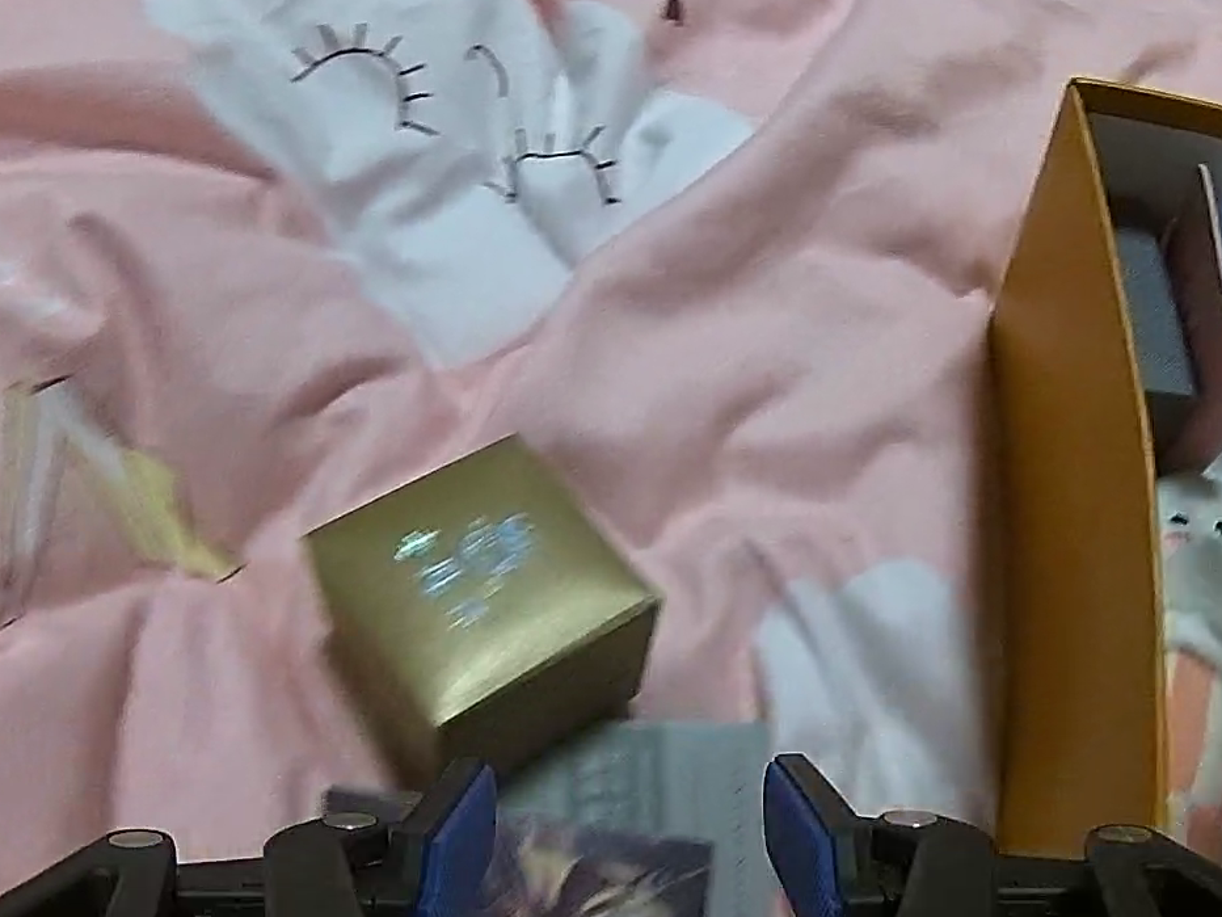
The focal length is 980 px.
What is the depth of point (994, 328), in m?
0.314
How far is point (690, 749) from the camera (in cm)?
24.0
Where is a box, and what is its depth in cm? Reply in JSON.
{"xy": [488, 621], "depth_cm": 20.3}
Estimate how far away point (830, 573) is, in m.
0.272
